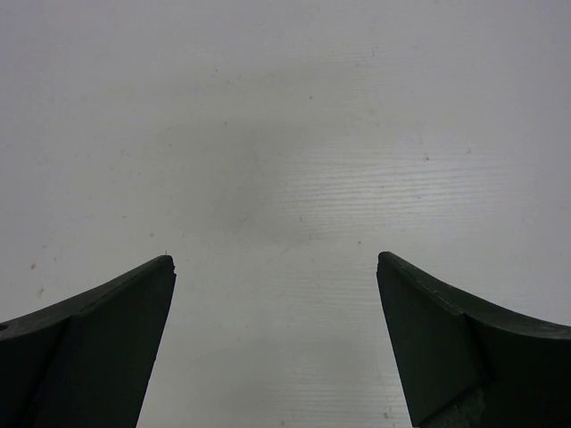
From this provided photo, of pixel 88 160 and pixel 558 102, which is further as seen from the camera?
pixel 88 160

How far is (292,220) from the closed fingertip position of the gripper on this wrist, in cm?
18.0

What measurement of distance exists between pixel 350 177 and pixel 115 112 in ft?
0.82

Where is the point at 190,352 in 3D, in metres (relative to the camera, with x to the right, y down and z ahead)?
(-0.089, 0.125, 0.322)

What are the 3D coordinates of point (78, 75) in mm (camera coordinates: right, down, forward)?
(-225, -152, 376)

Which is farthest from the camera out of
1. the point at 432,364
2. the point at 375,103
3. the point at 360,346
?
the point at 375,103

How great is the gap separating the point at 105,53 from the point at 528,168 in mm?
437

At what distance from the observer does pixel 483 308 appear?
8.5cm

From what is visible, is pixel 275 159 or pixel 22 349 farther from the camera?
pixel 275 159

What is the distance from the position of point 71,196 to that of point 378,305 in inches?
12.60

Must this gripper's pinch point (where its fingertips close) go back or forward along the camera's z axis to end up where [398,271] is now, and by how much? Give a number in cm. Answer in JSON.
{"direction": "back", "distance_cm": 2.9}

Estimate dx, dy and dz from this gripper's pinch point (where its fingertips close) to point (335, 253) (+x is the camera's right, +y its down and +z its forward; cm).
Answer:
(4.8, 1.4, 17.0)

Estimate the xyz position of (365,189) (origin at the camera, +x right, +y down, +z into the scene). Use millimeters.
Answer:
(72, -25, 324)

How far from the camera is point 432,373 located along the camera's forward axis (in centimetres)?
9.3

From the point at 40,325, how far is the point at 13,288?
355mm

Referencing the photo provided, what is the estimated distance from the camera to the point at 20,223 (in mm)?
360

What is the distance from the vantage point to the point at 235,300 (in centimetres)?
32.4

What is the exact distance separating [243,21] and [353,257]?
0.26 meters

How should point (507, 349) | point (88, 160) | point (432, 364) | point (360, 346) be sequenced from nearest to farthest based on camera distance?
point (507, 349) < point (432, 364) < point (360, 346) < point (88, 160)

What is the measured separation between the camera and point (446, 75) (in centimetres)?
33.1

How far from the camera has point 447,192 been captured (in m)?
0.32

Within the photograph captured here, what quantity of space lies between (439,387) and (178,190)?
11.91 inches

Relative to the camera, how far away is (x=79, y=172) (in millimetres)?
360

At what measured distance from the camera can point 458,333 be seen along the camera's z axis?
0.256ft

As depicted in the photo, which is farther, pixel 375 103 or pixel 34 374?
pixel 375 103

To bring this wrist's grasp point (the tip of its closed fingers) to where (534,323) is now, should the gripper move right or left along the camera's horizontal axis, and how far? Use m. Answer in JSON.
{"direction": "right", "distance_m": 0.058}

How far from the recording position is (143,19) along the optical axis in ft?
1.24
